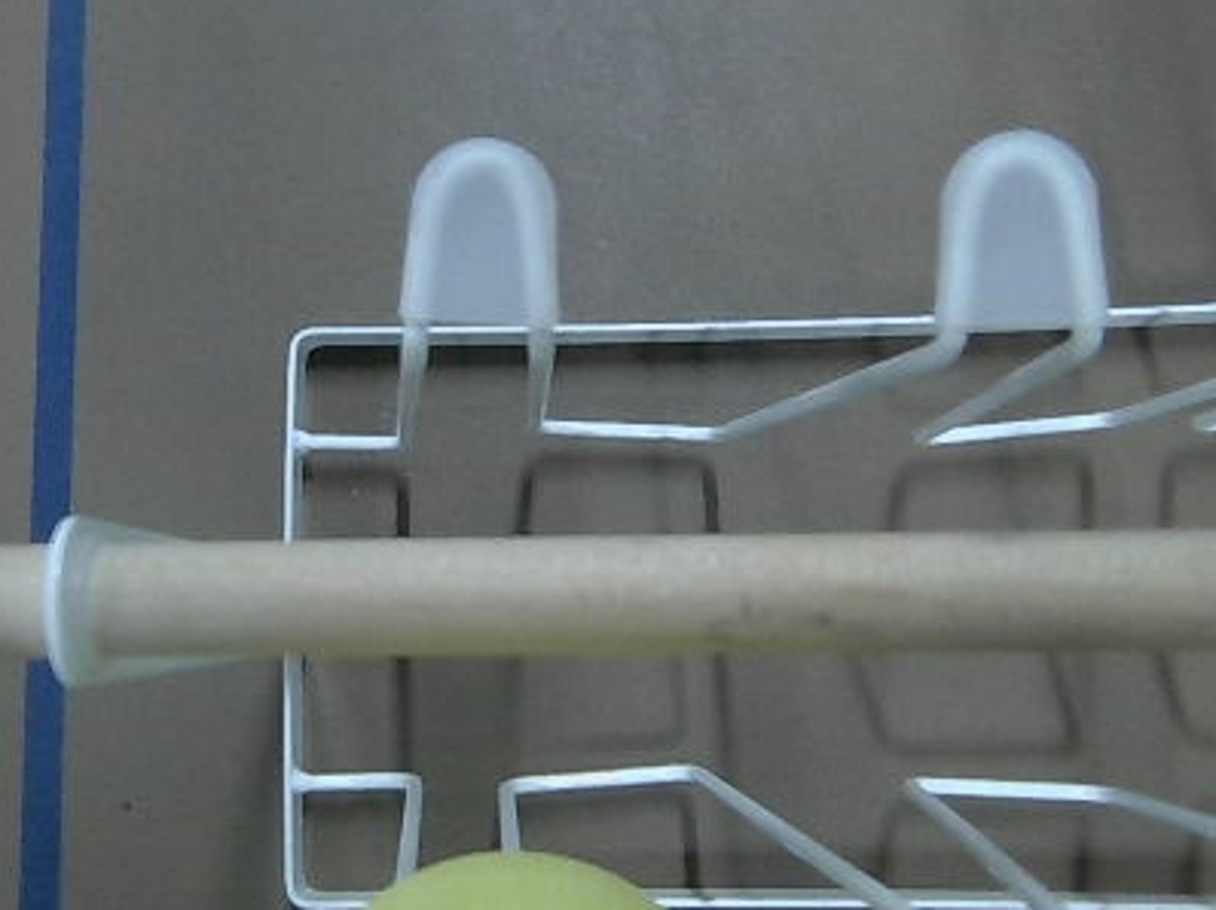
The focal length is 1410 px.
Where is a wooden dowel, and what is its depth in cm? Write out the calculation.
Pixel: (1138, 587)
Edge pixels: (732, 538), (734, 648)
Size in the image = √((734 - 732)² + (648 - 538)²) = 110 px
True size ≈ 1.2 cm
Depth = focal length × true size / size in the image = 1410 × 1.2 / 110 = 15.4 cm
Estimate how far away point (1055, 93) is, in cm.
34.0
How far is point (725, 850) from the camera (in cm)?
32.0
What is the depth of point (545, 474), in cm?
33.5
